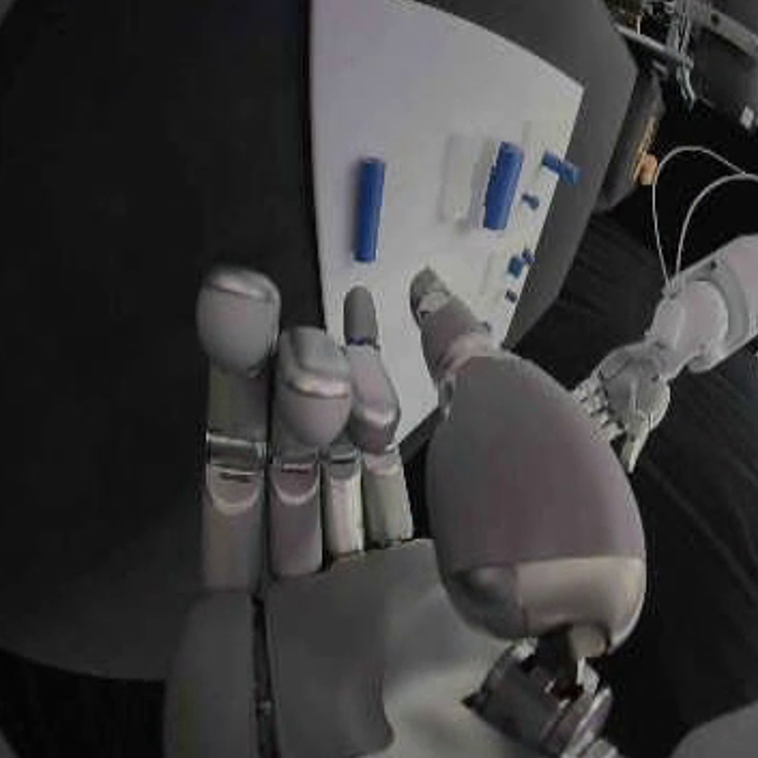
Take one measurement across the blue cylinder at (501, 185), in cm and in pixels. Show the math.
Actual span ≈ 6.1 cm
Edge pixels: (491, 229), (512, 144)
Span in pixels = √((512 - 491)² + (229 - 144)²) = 88 px
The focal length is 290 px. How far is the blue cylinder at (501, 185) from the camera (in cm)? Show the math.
Distance = focal length × actual span / span in pixels = 290 × 6.1 / 88 = 20.1 cm
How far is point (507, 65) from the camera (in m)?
0.17
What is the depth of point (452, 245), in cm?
24.2
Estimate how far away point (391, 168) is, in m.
0.16
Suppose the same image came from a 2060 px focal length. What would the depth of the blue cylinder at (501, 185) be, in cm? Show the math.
Distance = focal length × actual span / span in pixels = 2060 × 6.1 / 88 = 142.8 cm
